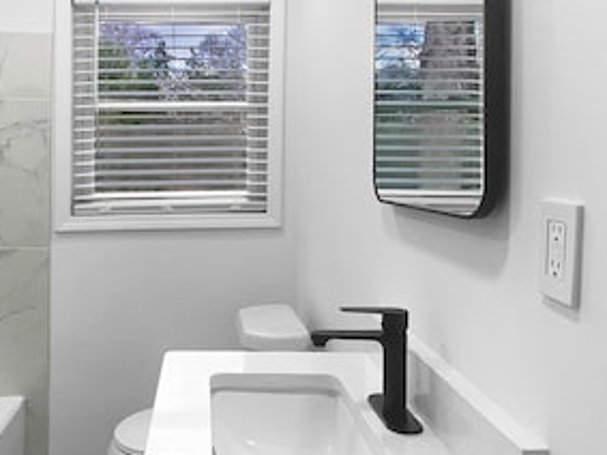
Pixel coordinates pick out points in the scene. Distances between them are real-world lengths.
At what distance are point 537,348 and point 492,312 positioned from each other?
156mm

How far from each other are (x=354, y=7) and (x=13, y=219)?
1.70 meters

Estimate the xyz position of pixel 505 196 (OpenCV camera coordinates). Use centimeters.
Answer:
(30, -5, 105)

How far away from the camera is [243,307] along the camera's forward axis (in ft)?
9.61

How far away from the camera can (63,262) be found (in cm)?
282

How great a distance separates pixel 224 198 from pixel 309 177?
1.54 feet

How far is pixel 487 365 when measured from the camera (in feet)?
3.65

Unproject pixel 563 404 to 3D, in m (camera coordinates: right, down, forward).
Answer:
(0.32, 0.22, 0.87)

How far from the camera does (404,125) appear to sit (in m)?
1.42

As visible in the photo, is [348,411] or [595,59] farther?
[348,411]

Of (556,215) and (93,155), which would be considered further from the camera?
(93,155)

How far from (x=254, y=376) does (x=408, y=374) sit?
34cm

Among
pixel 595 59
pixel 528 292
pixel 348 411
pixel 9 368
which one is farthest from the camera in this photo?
pixel 9 368

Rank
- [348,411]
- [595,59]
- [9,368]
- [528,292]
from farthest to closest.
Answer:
[9,368], [348,411], [528,292], [595,59]

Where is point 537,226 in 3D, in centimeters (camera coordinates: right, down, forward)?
(31, 0, 95)

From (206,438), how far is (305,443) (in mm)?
396

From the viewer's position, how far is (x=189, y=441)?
114cm

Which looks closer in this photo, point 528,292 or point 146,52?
point 528,292

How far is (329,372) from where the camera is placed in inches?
61.2

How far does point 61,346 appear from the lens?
2.84 meters

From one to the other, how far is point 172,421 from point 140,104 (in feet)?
6.31

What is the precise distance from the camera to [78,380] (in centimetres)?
285

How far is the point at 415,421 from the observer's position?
4.17 ft
